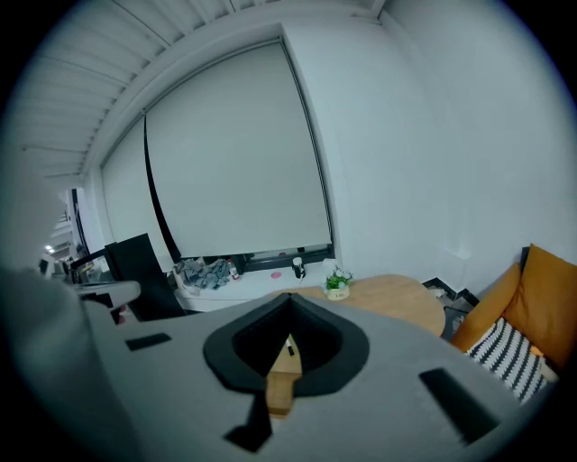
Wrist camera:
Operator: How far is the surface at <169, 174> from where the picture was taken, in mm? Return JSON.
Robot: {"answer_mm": 1096}
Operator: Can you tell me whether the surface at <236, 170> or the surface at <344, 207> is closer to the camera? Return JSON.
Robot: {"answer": "surface at <344, 207>"}
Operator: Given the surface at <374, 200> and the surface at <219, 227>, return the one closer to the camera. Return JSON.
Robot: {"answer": "surface at <374, 200>"}
